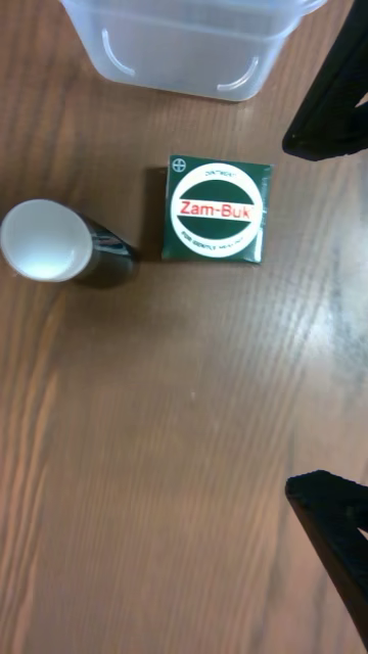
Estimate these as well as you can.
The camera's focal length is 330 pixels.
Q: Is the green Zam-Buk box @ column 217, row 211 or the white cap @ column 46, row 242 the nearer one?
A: The white cap
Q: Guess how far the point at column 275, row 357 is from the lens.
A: About 24.2 cm
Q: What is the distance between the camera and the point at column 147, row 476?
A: About 25.6 cm
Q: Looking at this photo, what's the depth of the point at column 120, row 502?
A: About 25.9 cm
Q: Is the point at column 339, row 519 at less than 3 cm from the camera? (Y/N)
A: N
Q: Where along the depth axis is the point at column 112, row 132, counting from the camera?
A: About 21.9 cm
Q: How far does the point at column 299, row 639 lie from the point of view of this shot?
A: About 27.9 cm
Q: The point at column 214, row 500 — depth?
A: About 25.9 cm
